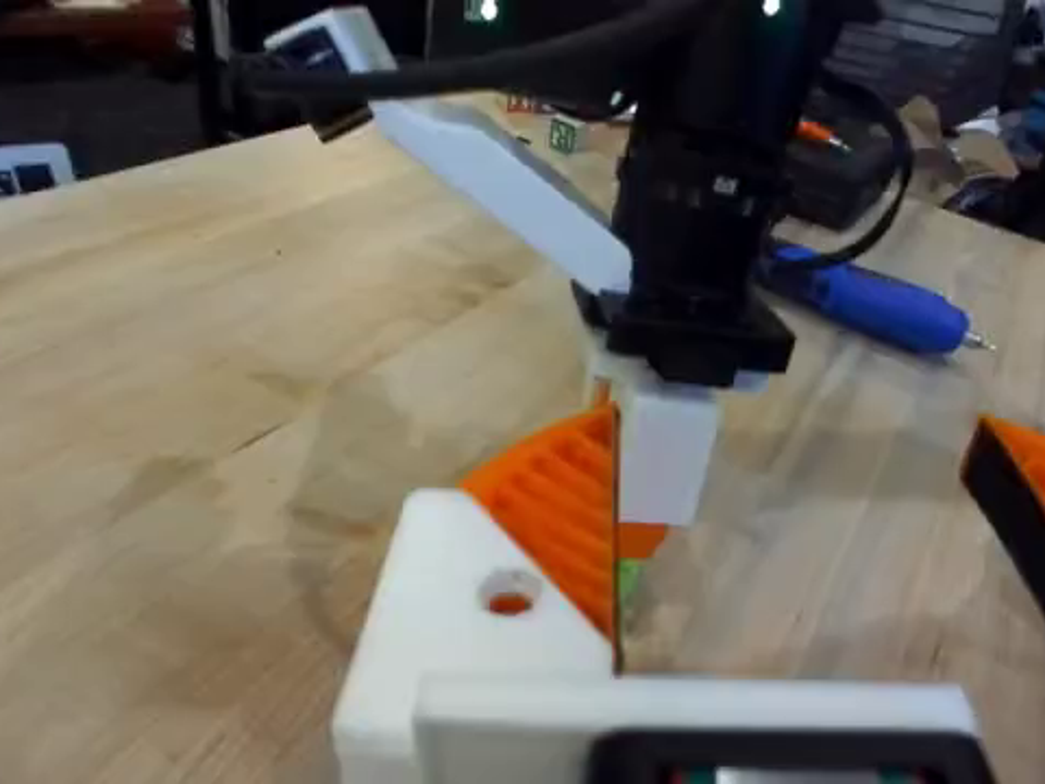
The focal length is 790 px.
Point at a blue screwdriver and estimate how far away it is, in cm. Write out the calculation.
Pixel: (865, 301)
Endpoints: (866, 335), (887, 278)
Span in the image = sqrt((887 - 866)^2 + (335 - 278)^2) = 61 px
Real span: about 4.5 cm
Depth = focal length * real span / span in the image = 790 * 4.5 / 61 = 58.3 cm
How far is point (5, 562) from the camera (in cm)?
32.0
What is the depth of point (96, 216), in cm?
55.1
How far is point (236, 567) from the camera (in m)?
0.337
